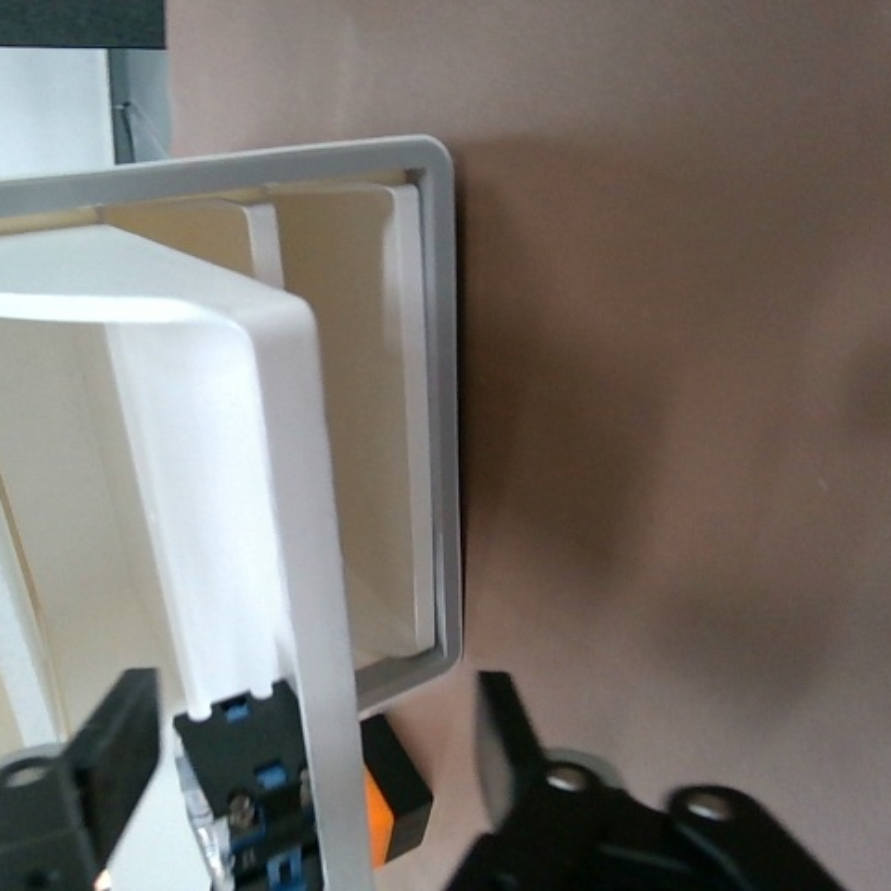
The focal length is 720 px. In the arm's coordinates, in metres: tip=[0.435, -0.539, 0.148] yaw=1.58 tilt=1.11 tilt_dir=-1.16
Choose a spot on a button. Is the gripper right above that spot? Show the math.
Button: at (253, 789)
Going straight down, the gripper lands at: (746, 540)
Gap right in the picture: about -0.004 m
Gap up in the picture: about -0.017 m
Picture right, in the arm's axes = (cos(yaw), sin(yaw)) = (cos(1.58), sin(1.58)) = (-0.009, 1.000)
Picture up, in the arm's axes = (-sin(yaw), cos(yaw)) = (-1.000, -0.009)
Move = gap right * picture right + gap up * picture up = -0.004 * (-0.009, 1.000) + (-0.017) * (-1.000, -0.009) = (0.017, -0.004) m
Target = tip + move = (0.435, -0.539) + (0.017, -0.004) = (0.452, -0.543) m
Distance to move = sqrt(0.017^2 + (-0.004)^2) = 0.017 m
Lined up (within 0.02 m)? 0.017 < 0.02, so yes
